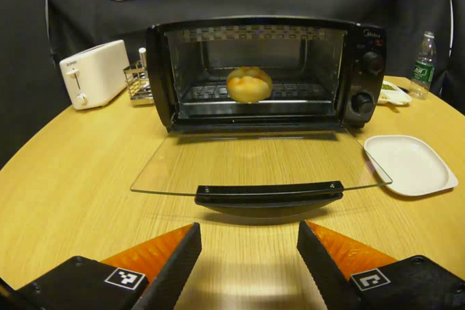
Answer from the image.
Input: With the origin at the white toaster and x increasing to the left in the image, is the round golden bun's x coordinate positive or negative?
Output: negative
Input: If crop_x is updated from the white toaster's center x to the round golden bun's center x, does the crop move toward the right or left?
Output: right
